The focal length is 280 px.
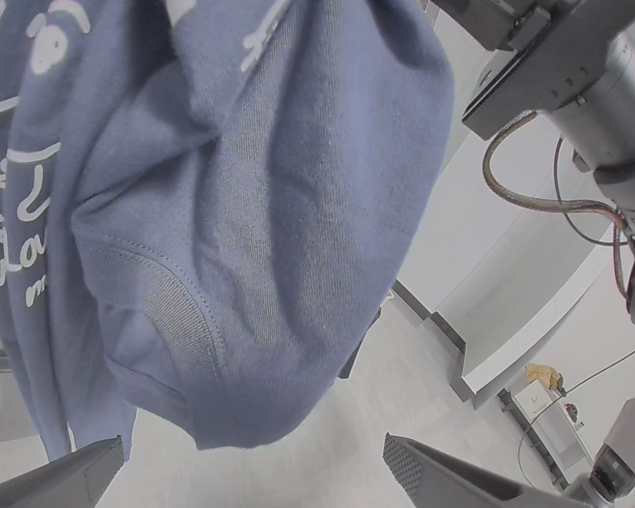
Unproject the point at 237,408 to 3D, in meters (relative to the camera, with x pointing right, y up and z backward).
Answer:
(-0.028, -0.056, -0.087)

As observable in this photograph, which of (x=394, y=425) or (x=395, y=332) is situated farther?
(x=395, y=332)

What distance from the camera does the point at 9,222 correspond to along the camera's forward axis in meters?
0.055

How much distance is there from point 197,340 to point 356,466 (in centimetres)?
81.2

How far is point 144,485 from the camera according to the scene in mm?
301

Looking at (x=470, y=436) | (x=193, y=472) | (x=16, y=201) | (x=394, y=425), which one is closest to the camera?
(x=16, y=201)

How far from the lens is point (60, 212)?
0.068 meters

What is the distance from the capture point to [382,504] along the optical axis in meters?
0.581

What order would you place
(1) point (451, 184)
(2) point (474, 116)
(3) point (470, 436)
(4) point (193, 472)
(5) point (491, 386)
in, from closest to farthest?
(2) point (474, 116) → (4) point (193, 472) → (3) point (470, 436) → (5) point (491, 386) → (1) point (451, 184)

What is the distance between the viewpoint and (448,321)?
2.381 meters

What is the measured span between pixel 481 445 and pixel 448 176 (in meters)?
1.918

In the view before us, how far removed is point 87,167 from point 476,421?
203.8 cm

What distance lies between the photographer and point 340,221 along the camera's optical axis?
0.072 m

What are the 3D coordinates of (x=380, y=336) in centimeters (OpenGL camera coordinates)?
(34.9, -43.1, -145.4)

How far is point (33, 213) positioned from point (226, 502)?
579 mm

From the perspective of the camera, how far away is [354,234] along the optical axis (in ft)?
0.243

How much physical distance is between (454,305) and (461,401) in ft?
3.178

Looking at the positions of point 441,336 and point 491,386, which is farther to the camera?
point 441,336

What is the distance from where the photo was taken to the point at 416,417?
1052 millimetres

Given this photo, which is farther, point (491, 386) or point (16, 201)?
point (491, 386)

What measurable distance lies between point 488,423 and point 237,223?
7.331 feet

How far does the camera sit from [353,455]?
2.198 feet

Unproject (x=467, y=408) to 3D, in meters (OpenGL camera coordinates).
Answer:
(0.991, -0.908, -1.507)
